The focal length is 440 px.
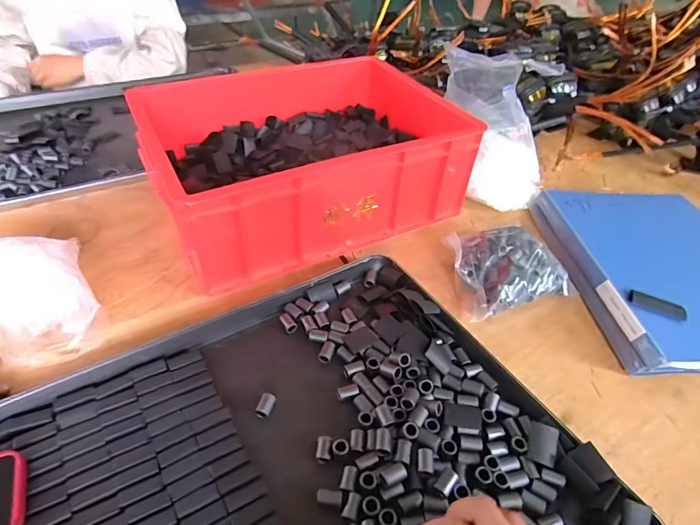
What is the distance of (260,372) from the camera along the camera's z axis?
0.444 metres

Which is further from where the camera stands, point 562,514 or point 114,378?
point 114,378

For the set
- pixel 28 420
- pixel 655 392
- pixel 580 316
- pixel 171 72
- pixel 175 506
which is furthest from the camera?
pixel 171 72

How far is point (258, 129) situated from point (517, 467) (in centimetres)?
57.5

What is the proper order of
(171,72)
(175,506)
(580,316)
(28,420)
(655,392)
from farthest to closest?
(171,72) → (580,316) → (655,392) → (28,420) → (175,506)

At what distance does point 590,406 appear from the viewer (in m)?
0.446

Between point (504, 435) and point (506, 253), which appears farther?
point (506, 253)

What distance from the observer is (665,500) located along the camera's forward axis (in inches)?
15.14

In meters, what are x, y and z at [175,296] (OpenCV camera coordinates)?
(-0.209, 0.040, 0.527)

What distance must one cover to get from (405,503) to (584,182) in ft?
2.105

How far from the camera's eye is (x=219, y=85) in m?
0.681

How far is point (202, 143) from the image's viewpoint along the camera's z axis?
67.0cm

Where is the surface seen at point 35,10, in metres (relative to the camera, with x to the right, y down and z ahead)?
(-0.720, -0.577, 1.012)

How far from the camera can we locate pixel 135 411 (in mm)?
399

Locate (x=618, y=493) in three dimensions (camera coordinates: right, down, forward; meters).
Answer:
(0.217, 0.187, 0.357)

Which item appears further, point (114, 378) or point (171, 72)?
point (171, 72)

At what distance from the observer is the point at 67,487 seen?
1.151 ft

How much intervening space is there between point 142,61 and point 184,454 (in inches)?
38.60

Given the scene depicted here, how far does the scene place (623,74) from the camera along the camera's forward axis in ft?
2.885

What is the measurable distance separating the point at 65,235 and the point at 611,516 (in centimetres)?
68.4

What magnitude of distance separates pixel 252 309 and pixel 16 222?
1.239 feet

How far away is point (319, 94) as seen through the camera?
0.755 meters

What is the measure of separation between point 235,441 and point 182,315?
0.183 meters
